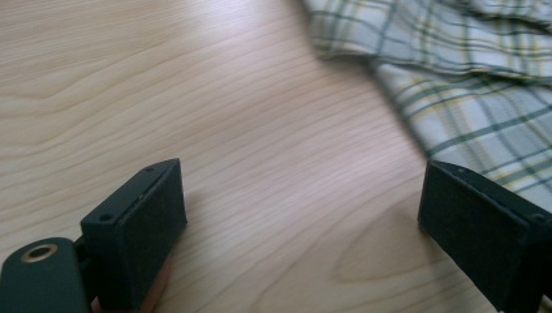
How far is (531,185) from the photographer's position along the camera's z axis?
0.105m

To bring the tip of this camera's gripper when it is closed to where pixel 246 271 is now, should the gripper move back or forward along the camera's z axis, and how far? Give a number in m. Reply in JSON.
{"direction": "back", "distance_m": 0.022}

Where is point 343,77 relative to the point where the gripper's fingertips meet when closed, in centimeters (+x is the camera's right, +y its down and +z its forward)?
(2.2, -4.5, 1.9)

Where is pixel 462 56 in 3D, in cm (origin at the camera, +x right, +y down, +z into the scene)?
(9.1, -4.9, 13.7)

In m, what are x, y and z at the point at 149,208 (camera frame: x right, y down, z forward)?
(-0.031, 0.012, 0.068)

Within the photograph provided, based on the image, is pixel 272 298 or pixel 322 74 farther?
pixel 322 74

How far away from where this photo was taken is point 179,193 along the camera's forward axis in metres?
0.084

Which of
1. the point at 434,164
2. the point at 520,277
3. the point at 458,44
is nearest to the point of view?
the point at 520,277

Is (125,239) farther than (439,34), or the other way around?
(439,34)

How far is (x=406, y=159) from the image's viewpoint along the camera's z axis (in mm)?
112

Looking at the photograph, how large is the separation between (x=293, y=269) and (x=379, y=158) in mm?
54

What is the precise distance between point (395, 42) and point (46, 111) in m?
0.161

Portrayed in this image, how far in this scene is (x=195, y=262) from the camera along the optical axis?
93mm

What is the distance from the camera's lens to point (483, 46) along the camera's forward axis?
0.142 meters

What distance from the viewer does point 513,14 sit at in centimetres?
14.5

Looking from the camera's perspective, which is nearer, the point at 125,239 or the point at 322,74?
the point at 125,239

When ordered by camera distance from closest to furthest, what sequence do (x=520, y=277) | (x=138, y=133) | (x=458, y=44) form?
(x=520, y=277) → (x=138, y=133) → (x=458, y=44)

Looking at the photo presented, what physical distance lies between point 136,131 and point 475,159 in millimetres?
138

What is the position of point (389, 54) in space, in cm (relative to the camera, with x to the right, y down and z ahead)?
(5.3, -4.8, 13.1)

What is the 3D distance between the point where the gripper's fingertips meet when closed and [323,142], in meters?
0.017

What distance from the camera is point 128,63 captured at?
0.137 m

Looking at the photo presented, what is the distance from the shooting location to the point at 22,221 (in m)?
0.099

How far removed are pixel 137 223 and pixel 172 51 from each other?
0.105m

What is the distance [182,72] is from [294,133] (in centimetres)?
6.3

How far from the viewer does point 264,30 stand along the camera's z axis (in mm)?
149

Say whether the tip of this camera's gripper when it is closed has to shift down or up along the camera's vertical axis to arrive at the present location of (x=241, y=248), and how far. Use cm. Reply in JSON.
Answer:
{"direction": "down", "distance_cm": 2.3}
